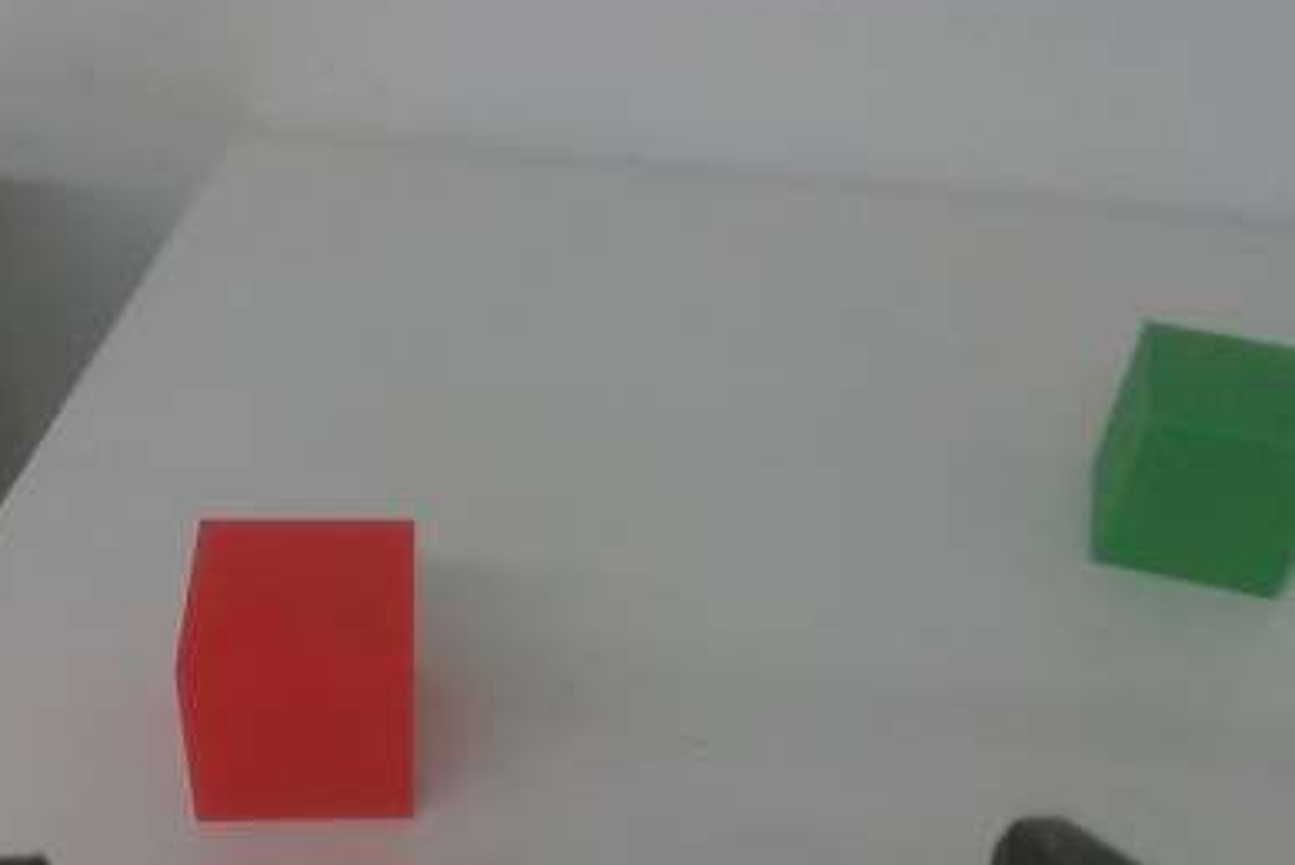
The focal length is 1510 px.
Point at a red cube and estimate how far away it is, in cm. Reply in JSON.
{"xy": [302, 669], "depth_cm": 31.8}
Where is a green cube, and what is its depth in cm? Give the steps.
Location: (1219, 455)
Endpoints: (1193, 583), (1246, 338)
Size in pixels = √((1246 − 1193)² + (583 − 338)²) = 251 px
Real size ≈ 6.9 cm
Depth = focal length × real size ÷ size in pixels = 1510 × 6.9 ÷ 251 = 41.5 cm
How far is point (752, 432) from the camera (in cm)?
47.8
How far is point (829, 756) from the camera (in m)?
0.372
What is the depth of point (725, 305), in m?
0.538
